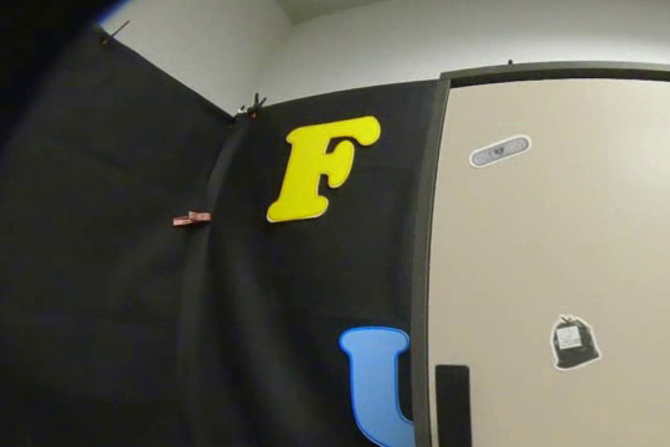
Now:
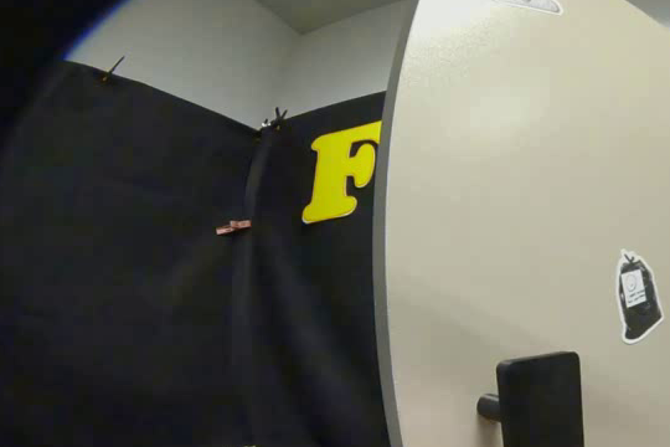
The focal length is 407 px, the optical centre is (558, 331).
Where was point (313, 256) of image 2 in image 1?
[274, 259]
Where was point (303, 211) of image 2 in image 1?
[268, 208]
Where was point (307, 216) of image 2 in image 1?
[272, 214]
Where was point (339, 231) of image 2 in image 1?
[306, 235]
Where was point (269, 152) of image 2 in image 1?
[241, 140]
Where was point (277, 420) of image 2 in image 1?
[224, 436]
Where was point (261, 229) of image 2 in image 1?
[221, 223]
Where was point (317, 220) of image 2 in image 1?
[282, 219]
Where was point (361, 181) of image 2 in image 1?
[336, 182]
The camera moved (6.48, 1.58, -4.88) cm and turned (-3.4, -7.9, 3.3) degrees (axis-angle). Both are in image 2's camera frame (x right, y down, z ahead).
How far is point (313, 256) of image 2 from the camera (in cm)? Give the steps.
Same point in image 1: (274, 259)
Lens distortion: too large to triangulate
Estimated depth ≈ 87.3 cm
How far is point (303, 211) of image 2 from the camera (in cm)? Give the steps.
Same point in image 1: (268, 208)
Lens distortion: too large to triangulate
Estimated depth ≈ 86.8 cm
